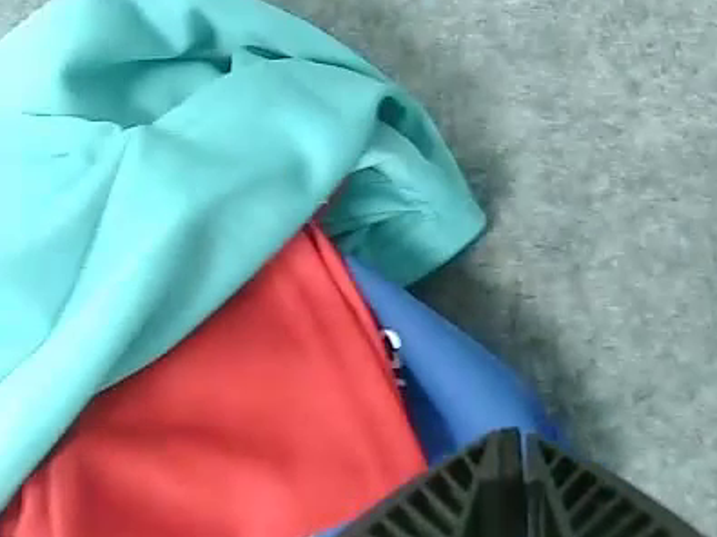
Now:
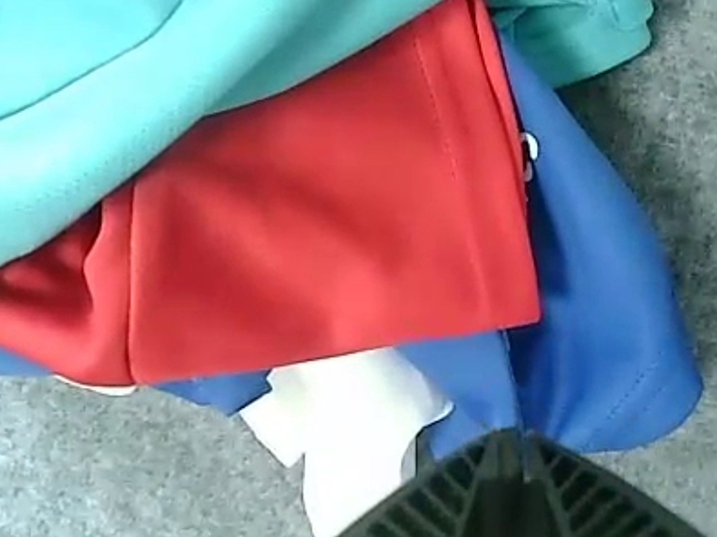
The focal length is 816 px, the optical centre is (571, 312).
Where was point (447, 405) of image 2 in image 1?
out of view
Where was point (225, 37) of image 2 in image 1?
[100, 327]
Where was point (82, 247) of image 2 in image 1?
[12, 527]
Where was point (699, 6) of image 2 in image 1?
[520, 182]
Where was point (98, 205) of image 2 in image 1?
[21, 489]
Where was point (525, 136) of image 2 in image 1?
[385, 332]
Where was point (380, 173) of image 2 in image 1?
[261, 396]
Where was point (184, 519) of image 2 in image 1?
out of view
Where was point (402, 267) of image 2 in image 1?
[294, 470]
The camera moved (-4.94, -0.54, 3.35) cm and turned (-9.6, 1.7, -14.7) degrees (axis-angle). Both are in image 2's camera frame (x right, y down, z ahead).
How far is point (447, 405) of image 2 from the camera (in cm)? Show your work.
Match in image 1: out of view, so can't triangulate
Depth by eye ≈ 24.7 cm
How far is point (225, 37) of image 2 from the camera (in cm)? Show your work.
Match in image 1: (100, 327)
Lens distortion: small
With the camera's turn undone = (100, 327) rotated by (9.6, -1.7, 14.7) degrees = (86, 61)
Shift in x = 86 − 225 = -139 px
Pixels from centre = 86 − 571 = -485 px
Depth = (focal length × move right − pixels from centre × move ahead) ÷ shift = (816 × (-4.94) − (-485) × 3.35) ÷ (-139) = (-4031.04 − (-1624.75)) ÷ (-139) = -2406.29 ÷ (-139) = 17.3 cm
